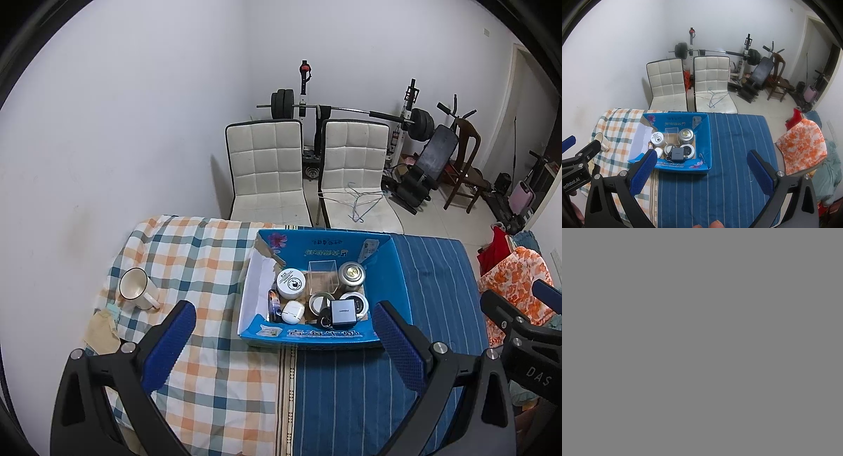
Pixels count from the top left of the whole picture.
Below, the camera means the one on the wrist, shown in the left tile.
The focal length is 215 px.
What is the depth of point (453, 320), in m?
0.438
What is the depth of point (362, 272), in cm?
49.3
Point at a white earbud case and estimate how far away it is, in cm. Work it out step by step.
Location: (292, 311)
Edges: (287, 323), (298, 301)
Apparent size = sqrt((298 - 287)^2 + (323 - 301)^2) = 25 px
Physical size: about 5.7 cm
Distance from the camera = focal length * physical size / apparent size = 215 * 5.7 / 25 = 49.0 cm
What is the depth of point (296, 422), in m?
0.330
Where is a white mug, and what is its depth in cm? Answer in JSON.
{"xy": [135, 287], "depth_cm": 47.7}
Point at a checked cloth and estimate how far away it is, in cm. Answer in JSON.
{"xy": [197, 260], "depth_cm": 58.8}
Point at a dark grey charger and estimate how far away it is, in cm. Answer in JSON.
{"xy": [343, 311], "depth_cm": 43.0}
